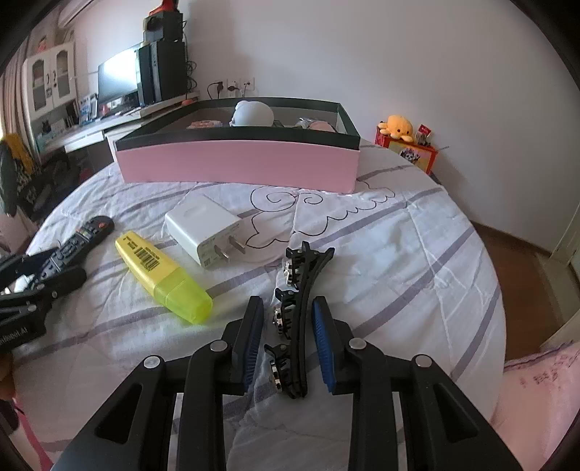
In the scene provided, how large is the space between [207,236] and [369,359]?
4.32 inches

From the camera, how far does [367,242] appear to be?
15.5 centimetres

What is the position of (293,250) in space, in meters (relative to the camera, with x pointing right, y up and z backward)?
(0.005, -0.001, -0.135)

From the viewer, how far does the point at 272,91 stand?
1037mm

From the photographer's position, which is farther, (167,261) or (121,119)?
(121,119)

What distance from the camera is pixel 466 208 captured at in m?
1.259

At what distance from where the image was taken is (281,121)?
0.364 meters

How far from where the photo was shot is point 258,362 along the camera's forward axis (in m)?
0.096

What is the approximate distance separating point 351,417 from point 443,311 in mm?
88

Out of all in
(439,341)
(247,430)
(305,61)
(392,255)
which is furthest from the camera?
(305,61)

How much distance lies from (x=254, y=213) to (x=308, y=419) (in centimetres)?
14.8

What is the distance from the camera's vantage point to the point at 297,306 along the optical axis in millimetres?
110

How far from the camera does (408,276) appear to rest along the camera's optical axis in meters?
0.132

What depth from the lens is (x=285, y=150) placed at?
185 mm

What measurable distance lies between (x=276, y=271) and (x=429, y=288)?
0.102 m

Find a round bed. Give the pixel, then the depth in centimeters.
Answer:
(417, 253), 14.8 centimeters

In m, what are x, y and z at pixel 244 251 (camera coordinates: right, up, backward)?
(-0.027, -0.002, -0.146)

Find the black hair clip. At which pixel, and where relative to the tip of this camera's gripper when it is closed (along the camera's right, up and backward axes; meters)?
[295,319], offset (0.004, 0.002, 0.024)

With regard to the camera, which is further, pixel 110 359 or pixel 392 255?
pixel 392 255
